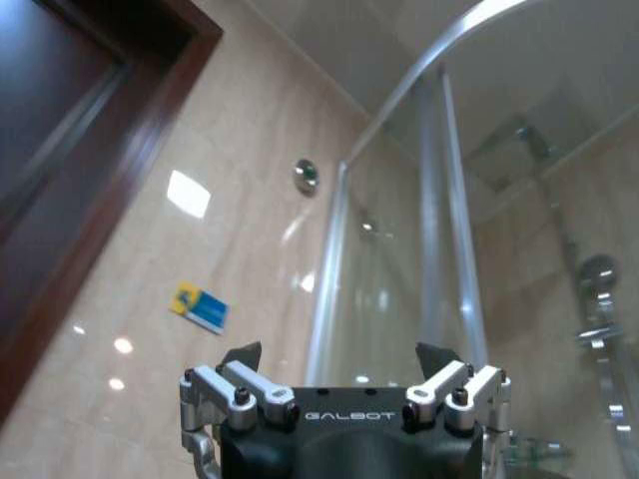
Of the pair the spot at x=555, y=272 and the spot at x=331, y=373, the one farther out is the spot at x=555, y=272.
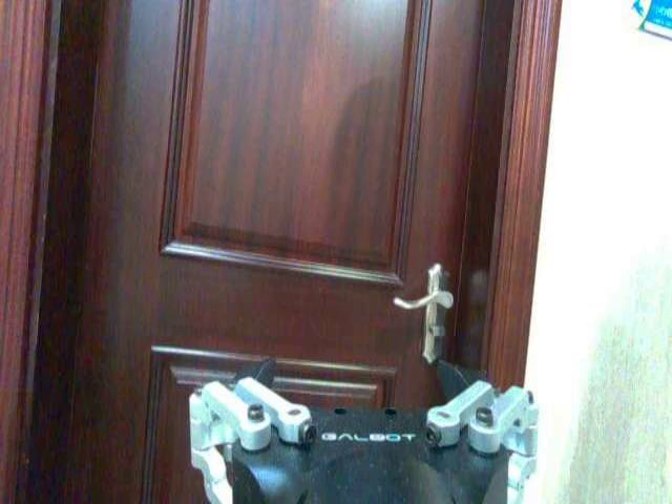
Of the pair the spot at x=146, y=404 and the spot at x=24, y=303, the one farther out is the spot at x=146, y=404.
